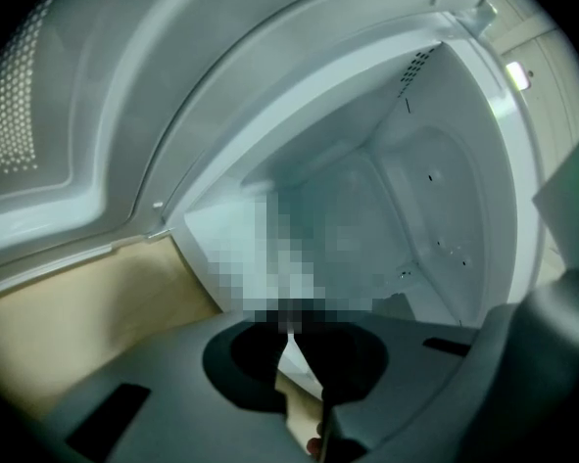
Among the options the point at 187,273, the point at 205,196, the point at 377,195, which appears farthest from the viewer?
the point at 377,195

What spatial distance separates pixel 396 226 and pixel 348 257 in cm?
11.7

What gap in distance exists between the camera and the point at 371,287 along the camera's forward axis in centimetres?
28.8

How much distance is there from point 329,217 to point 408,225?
156 mm

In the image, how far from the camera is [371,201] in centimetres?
26.0

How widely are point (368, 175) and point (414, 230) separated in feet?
0.438

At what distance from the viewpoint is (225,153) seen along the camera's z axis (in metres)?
0.069

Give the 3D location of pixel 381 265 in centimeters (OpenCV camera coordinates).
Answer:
(19.6, 7.4, 28.3)

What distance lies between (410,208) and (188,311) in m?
0.330

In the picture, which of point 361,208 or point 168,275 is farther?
point 361,208

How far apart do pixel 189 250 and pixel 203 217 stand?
27mm

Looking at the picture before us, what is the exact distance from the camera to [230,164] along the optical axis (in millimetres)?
78

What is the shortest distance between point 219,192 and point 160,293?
3.66 inches

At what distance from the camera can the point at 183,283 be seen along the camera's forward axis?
0.355 ft

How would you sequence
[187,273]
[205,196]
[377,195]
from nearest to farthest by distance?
[205,196]
[187,273]
[377,195]

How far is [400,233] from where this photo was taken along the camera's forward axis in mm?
259

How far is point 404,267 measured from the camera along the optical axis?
269mm

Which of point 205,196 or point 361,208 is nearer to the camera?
point 205,196

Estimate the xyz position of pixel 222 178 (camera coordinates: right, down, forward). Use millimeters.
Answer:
(-43, -34, 88)

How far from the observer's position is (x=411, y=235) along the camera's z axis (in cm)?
23.9

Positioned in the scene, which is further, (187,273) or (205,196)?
(187,273)

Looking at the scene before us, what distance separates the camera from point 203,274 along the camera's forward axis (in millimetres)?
106

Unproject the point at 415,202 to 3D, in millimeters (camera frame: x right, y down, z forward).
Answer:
(199, -45, 189)
